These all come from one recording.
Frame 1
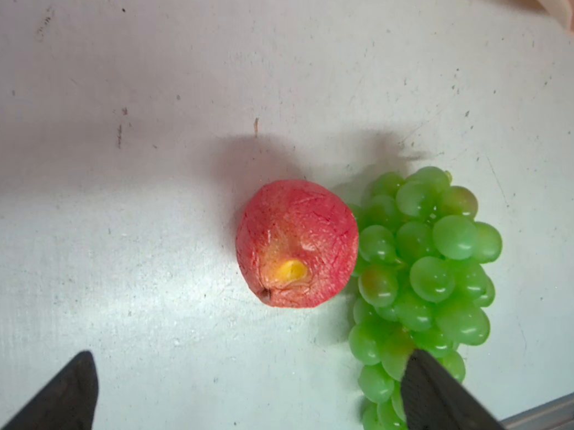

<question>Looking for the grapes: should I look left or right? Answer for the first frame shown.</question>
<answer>right</answer>
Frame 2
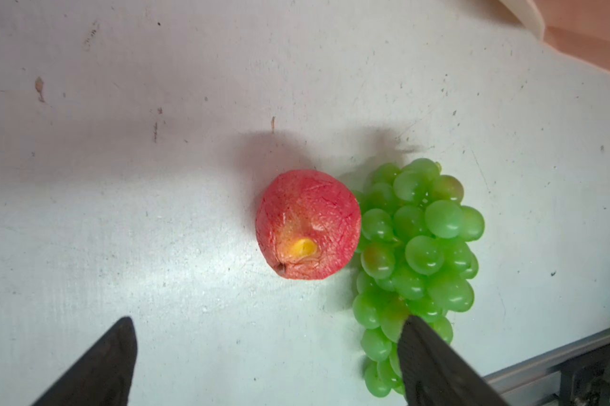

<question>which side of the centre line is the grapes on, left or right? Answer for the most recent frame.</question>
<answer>right</answer>
